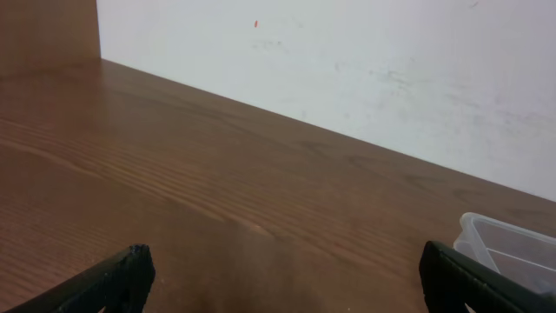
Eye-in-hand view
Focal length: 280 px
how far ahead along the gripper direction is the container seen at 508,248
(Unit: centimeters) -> 14.4
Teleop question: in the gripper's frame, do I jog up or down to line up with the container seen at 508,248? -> down
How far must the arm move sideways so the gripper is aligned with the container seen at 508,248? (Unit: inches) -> 9.2 to the right
